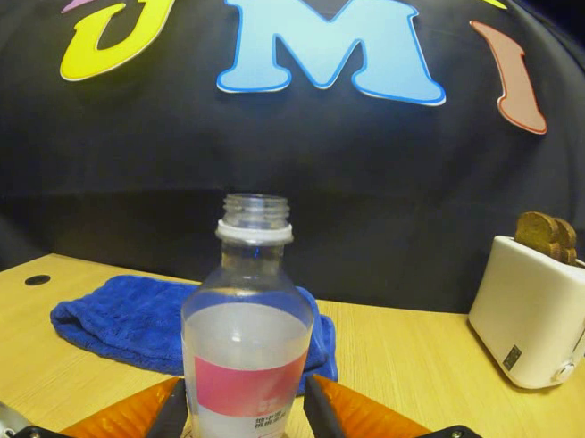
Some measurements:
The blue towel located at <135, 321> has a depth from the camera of 10.1 inches.
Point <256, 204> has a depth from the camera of 4.1 inches.
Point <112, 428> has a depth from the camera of 2.4 inches.
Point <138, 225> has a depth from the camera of 18.9 inches.
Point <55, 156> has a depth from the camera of 18.1 inches.
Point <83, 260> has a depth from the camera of 20.5 inches.
